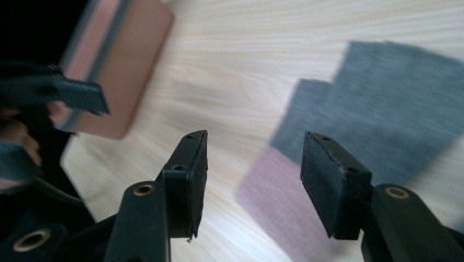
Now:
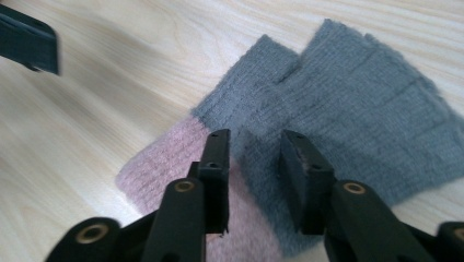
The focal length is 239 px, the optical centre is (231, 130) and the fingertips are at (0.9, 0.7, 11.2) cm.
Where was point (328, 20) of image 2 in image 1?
[348, 43]
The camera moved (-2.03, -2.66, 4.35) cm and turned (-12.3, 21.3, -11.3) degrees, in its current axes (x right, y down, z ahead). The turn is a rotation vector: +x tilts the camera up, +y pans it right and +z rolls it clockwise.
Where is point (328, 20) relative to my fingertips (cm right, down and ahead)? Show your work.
Match in image 1: (348, 43)
Lens distortion: small
Corrected for the turn = (348, 43) rotated by (12.3, -21.3, 11.3) degrees = (276, 10)
Parallax in x = 276 - 328 = -52 px
Pixels from centre = 276 - 231 = 45 px
Depth = (focal length * move right - pixels from centre * move ahead) / parallax = (239 * (-2.03) - 45 * 4.35) / (-52) = (-485.17 - 195.75) / (-52) = -680.92 / (-52) = 13.1 cm
Right of the camera ~ 5.4 cm
Down from the camera ~ -6.2 cm
Offset = (right, down, depth) - fingertips = (5.4, -6.2, 13.1) - (0.9, 0.7, 11.2) = (4.5, -6.9, 1.9) cm
Between the fingers? no
